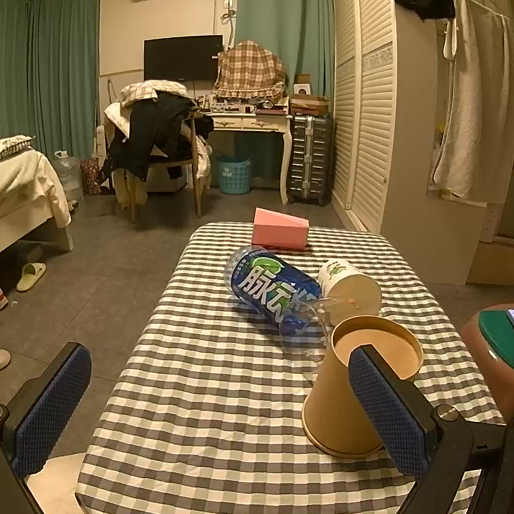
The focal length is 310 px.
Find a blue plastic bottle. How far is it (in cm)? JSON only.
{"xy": [271, 289], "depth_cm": 32.8}
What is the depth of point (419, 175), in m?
1.125
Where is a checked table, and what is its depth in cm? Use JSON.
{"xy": [210, 398], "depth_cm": 25.8}
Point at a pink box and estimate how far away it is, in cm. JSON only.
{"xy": [279, 229], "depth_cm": 51.5}
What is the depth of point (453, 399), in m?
0.222
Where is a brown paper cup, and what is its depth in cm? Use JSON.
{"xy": [337, 398], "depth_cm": 19.0}
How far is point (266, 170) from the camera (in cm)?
265.9
